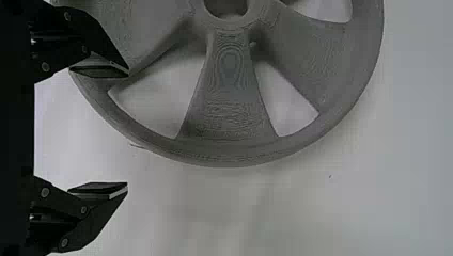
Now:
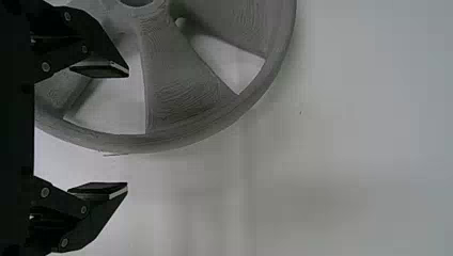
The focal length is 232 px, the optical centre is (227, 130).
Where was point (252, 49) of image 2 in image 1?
[310, 97]
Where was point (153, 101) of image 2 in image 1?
[196, 111]
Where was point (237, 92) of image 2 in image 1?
[280, 134]
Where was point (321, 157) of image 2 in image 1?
[336, 230]
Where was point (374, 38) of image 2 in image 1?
[436, 132]
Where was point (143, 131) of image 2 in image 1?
[173, 136]
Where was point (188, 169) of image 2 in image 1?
[202, 187]
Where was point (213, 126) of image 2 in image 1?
[245, 160]
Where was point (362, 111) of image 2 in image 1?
[396, 201]
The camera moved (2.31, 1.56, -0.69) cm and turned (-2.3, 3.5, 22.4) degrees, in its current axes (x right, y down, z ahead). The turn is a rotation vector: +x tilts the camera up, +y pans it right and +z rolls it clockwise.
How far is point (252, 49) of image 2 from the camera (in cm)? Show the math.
Match in image 1: (310, 97)
Lens distortion: small
Corrected for the turn = (310, 97) rotated by (2.3, -3.5, -22.4) degrees = (275, 62)
Shift in x = 275 - 252 = 23 px
Pixels from centre = 275 - 227 = 48 px
Depth = (focal length * move right - pixels from centre * move ahead) / shift = (232 * 2.31 - 48 * (-0.69)) / 23 = (535.92 - (-33.12)) / 23 = 569.04 / 23 = 24.7 cm
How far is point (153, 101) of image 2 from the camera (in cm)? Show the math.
Match in image 1: (196, 111)
Lens distortion: small
Corrected for the turn = (196, 111) rotated by (2.3, -3.5, -22.4) degrees = (175, 118)
Shift in x = 175 - 153 = 22 px
Pixels from centre = 175 - 227 = -52 px
Depth = (focal length * move right - pixels from centre * move ahead) / shift = (232 * 2.31 - (-52) * (-0.69)) / 22 = (535.92 - 35.88) / 22 = 500.04 / 22 = 22.7 cm
